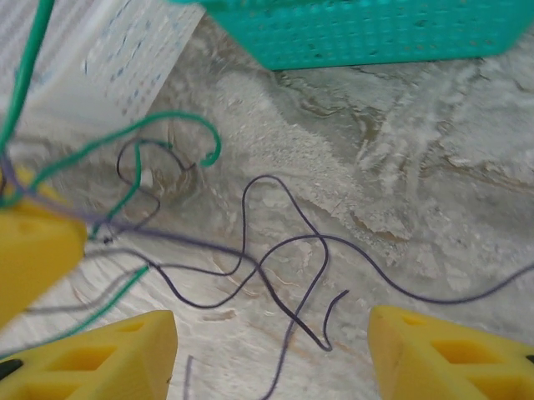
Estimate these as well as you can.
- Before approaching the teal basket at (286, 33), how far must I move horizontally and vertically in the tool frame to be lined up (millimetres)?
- 13 mm right; 81 mm up.
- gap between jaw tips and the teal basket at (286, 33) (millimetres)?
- 210 mm.
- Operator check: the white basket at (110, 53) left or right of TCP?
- Left.
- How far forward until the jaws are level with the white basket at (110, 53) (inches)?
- 8.0 in.
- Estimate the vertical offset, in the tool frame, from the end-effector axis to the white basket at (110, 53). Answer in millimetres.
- 68 mm up.
